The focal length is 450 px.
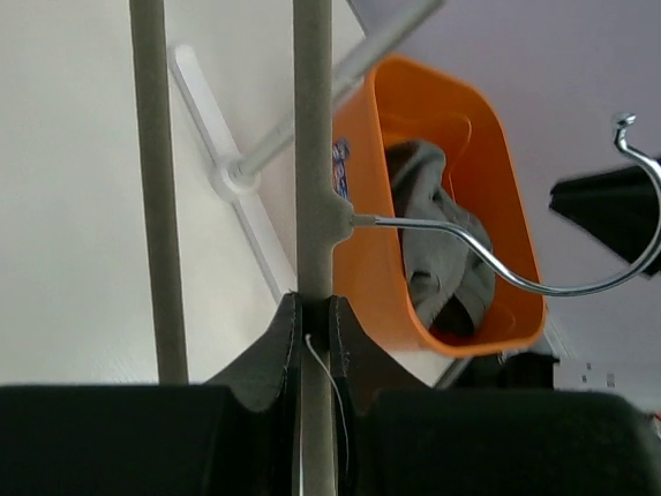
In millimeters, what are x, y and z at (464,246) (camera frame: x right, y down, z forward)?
(149, -2, 502)

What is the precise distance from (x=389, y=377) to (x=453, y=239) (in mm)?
424

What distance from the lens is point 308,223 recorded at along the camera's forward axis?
14.1cm

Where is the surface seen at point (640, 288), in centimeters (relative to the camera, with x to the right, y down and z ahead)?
(55.2, 7.3, 79.8)

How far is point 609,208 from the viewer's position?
1.009 ft

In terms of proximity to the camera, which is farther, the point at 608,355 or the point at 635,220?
the point at 608,355

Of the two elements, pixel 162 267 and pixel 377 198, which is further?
pixel 377 198

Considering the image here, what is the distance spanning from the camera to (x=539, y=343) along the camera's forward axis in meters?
0.89

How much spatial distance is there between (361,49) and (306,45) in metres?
0.25

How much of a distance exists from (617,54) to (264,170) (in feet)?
1.84

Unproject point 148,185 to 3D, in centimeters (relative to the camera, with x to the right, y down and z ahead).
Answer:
(-6.2, -2.1, 15.2)

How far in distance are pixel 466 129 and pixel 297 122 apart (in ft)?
2.12

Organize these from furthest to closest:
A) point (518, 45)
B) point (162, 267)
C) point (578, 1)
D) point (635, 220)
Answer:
point (518, 45), point (578, 1), point (635, 220), point (162, 267)

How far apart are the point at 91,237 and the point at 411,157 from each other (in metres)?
0.37

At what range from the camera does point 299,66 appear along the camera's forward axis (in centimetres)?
13.0

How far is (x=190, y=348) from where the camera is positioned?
48.9 cm

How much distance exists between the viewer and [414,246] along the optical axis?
0.47m

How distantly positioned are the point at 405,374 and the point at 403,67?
0.59 m

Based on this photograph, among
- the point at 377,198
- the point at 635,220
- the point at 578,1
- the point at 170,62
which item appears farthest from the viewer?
the point at 578,1

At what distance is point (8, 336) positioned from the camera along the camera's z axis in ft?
1.30

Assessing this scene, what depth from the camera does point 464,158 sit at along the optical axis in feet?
2.42

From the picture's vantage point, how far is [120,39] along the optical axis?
1.767ft

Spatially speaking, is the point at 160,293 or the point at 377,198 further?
the point at 377,198
